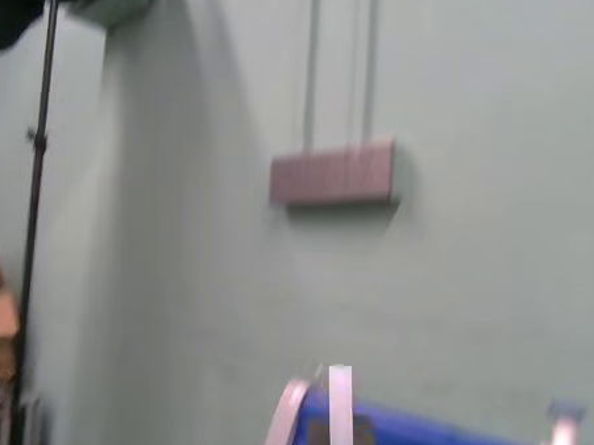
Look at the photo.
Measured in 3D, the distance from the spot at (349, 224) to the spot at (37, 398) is 1.23 meters.
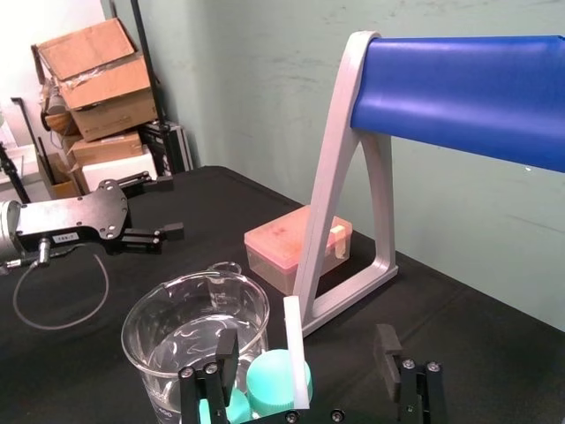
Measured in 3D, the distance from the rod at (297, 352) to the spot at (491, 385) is 0.24 meters.
